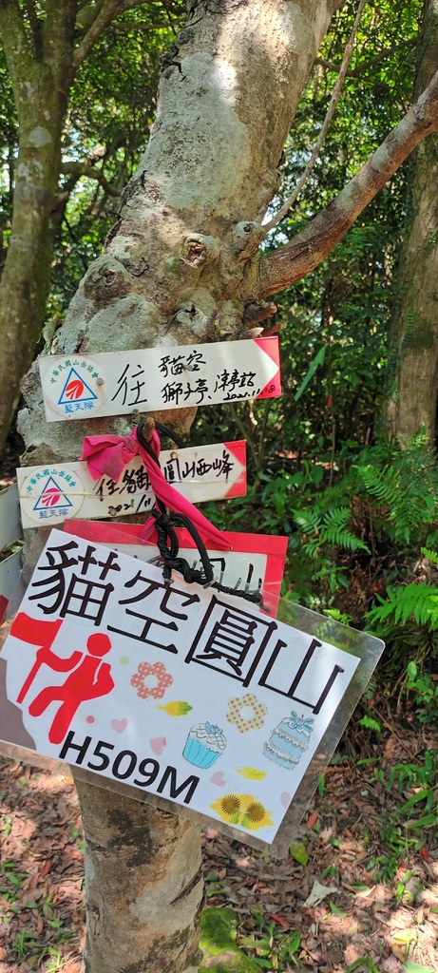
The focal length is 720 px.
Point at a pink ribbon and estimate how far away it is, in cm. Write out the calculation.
Pixel: (125, 451)
Endpoints: (86, 436), (229, 544)
Size in the image = sqrt((229 - 86)^2 + (544 - 436)^2) = 179 px
Real size ≈ 16.3 cm
Depth = focal length * real size / size in the image = 720 * 16.3 / 179 = 65.6 cm
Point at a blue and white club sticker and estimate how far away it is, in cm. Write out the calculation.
Pixel: (51, 495)
Endpoints: (26, 513), (79, 477)
Size in the image = sqrt((79 - 26)^2 + (513 - 477)^2) = 64 px
Real size ≈ 6.0 cm
Depth = focal length * real size / size in the image = 720 * 6.0 / 64 = 67.5 cm
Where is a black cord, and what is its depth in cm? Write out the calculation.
Pixel: (172, 539)
Endpoints: (137, 427), (225, 594)
Size in the image = sqrt((225 - 137)^2 + (594 - 427)^2) = 189 px
Real size ≈ 17.3 cm
Depth = focal length * real size / size in the image = 720 * 17.3 / 189 = 65.9 cm
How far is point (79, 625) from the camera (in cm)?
65.9
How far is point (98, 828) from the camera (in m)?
0.714
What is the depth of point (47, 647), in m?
0.660
